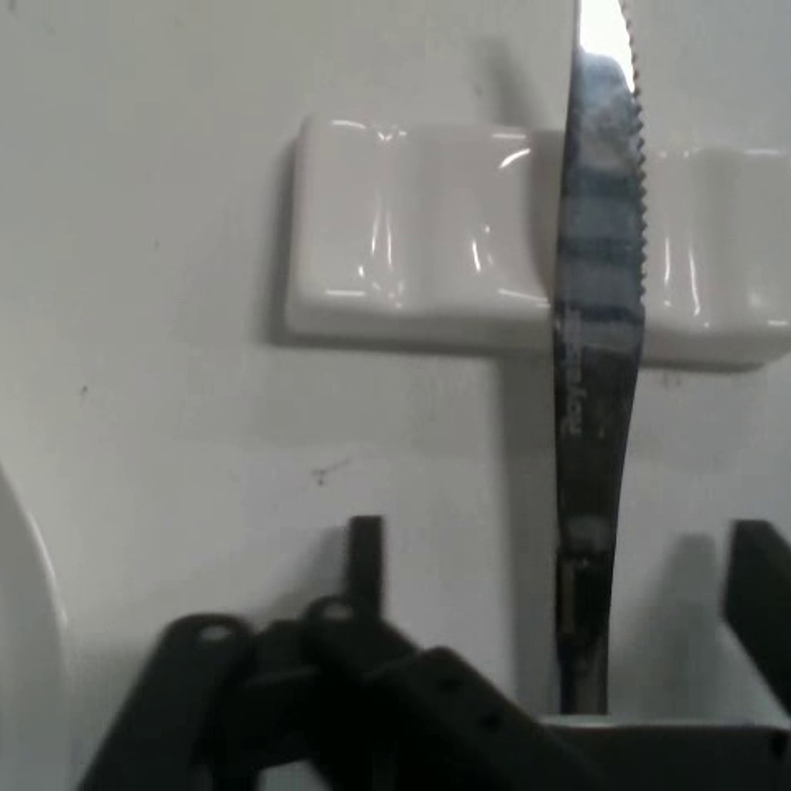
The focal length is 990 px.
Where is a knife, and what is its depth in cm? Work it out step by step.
Pixel: (597, 363)
Edge pixels: (554, 357), (640, 357)
Size in pixels = 640 - 554 = 86 px
True size ~ 1.6 cm
Distance = focal length * true size / size in pixels = 990 * 1.6 / 86 = 18.4 cm
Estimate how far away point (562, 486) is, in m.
0.185
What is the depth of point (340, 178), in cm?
18.7
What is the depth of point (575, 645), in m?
0.183
